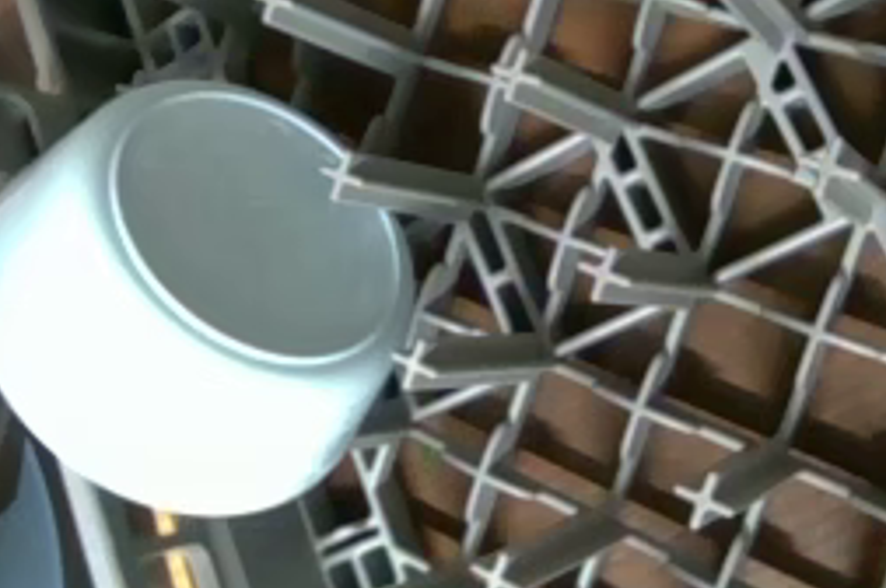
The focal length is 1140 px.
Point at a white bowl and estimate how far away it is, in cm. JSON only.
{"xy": [194, 299], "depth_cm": 28.0}
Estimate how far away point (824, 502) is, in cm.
30.7
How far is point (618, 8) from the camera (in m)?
0.347
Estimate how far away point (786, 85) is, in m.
0.318
